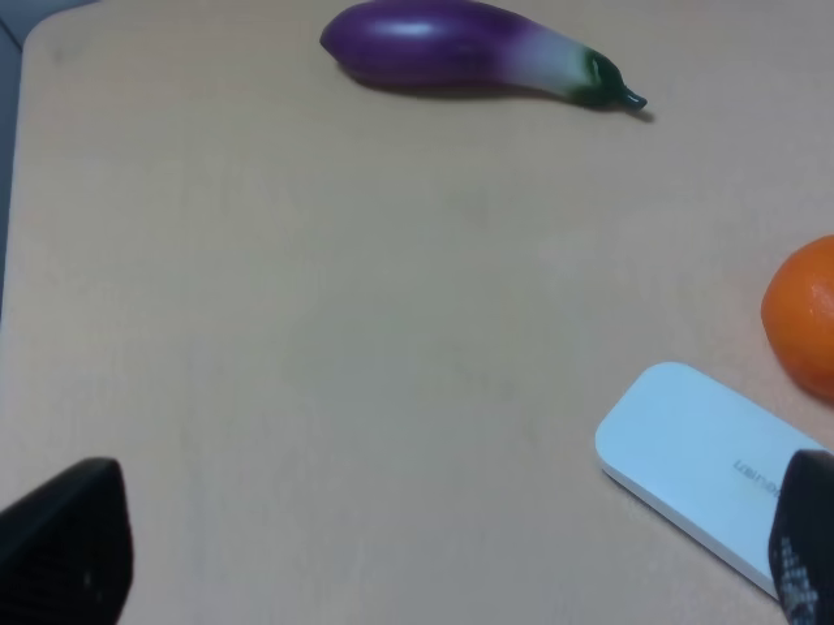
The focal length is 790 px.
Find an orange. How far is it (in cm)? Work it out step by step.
Location: (798, 305)
Edge pixels: (797, 250), (797, 383)
Size in pixels = 383 - 250 = 133 px
Real size ≈ 6.0 cm
Depth = focal length · real size / size in pixels = 790 · 6.0 / 133 = 35.6 cm
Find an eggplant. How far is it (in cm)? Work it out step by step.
Location: (400, 42)
Edge pixels: (324, 33), (610, 61)
Size in pixels = √((610 - 324)² + (61 - 33)²) = 287 px
Real size ≈ 18.3 cm
Depth = focal length · real size / size in pixels = 790 · 18.3 / 287 = 50.4 cm
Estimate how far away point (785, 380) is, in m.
0.373
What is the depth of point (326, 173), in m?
0.505
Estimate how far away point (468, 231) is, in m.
0.460
